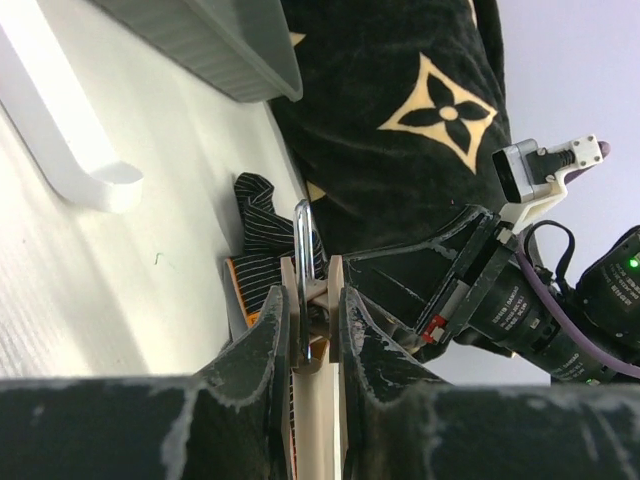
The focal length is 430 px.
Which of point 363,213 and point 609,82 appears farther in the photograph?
point 609,82

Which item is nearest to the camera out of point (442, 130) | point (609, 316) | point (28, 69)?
point (28, 69)

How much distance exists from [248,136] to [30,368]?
0.337 m

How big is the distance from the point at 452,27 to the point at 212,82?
324 mm

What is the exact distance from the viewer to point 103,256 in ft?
0.698

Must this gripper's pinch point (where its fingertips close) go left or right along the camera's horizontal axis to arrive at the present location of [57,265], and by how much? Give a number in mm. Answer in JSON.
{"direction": "left", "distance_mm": 113}

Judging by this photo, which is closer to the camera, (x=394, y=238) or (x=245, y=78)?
(x=245, y=78)

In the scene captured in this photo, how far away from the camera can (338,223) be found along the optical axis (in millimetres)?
578

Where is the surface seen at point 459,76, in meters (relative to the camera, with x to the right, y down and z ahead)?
(0.175, -0.205, 0.538)

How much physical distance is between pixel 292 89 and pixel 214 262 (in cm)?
20.3

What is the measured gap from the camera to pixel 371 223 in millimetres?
559

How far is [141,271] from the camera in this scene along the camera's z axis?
9.29 inches

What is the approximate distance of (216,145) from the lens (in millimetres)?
375

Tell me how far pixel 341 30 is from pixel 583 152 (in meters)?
0.334

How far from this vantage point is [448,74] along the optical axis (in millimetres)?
533

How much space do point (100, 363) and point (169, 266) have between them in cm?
8.1

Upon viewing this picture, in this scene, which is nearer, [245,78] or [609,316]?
[609,316]

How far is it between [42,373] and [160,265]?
97 mm

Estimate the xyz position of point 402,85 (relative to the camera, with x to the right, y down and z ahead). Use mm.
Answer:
(100, -188, 523)

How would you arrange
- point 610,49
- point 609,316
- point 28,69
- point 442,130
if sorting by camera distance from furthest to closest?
point 610,49 > point 442,130 > point 609,316 > point 28,69

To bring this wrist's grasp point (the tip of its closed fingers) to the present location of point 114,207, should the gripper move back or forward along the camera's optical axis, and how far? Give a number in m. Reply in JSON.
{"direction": "forward", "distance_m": 0.051}

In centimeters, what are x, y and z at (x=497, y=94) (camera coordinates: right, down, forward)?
(24.1, -19.7, 58.1)

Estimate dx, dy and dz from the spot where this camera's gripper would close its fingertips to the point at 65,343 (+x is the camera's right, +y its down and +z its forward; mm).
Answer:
(-105, 24, 29)

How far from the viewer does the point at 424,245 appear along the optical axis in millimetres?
301

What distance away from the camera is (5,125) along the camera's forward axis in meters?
0.182

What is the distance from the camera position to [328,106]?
531 mm

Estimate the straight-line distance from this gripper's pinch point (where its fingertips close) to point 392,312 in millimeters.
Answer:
169
